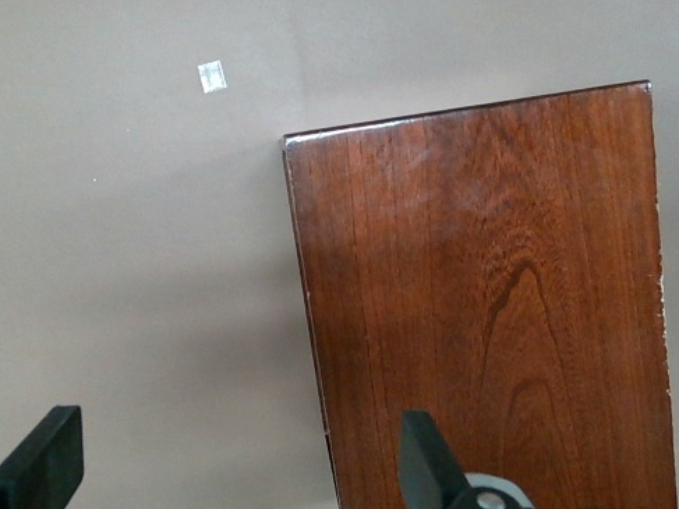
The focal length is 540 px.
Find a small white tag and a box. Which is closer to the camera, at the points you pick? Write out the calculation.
Small white tag: pixel (212, 78), depth ~ 56.0 cm
Box: pixel (495, 310), depth ~ 38.6 cm
Depths: 38.6 < 56.0
Answer: box
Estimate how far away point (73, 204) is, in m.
0.573
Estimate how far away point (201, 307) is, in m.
0.591
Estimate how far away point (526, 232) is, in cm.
37.9
